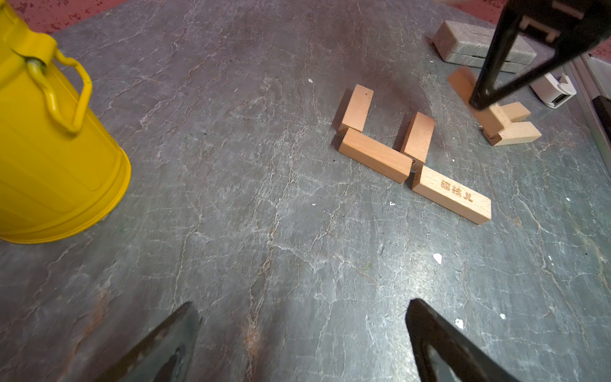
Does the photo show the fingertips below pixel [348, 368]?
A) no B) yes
A

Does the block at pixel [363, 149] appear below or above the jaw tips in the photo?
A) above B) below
A

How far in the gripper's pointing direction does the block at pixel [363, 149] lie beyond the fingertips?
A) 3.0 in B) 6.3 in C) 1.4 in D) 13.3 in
B

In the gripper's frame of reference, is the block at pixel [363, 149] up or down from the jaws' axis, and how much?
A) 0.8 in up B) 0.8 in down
A

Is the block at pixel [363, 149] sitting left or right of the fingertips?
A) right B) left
A

